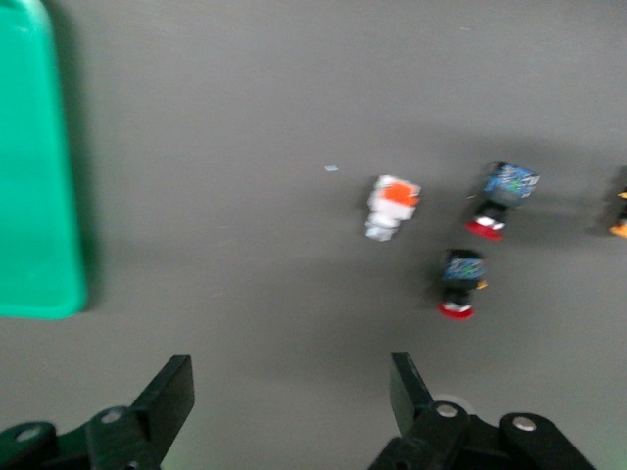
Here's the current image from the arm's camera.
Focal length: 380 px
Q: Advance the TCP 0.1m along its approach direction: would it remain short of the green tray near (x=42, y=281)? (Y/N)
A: Y
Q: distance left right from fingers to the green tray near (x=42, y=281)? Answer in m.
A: From here, 0.305m left.
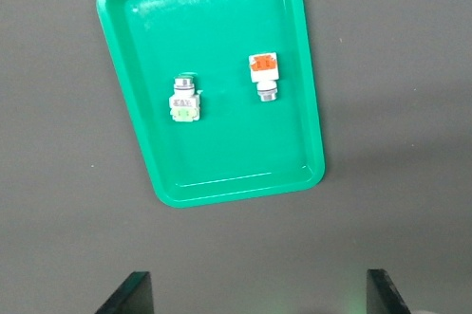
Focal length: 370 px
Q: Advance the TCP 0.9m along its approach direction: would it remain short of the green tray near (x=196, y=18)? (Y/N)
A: N
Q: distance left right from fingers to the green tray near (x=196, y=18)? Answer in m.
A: From here, 0.110m left.
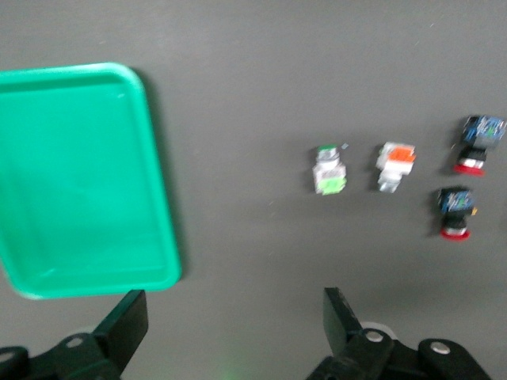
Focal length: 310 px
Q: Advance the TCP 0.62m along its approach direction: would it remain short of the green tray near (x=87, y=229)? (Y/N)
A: N
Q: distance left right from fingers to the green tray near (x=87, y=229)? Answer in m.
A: From here, 0.250m left.
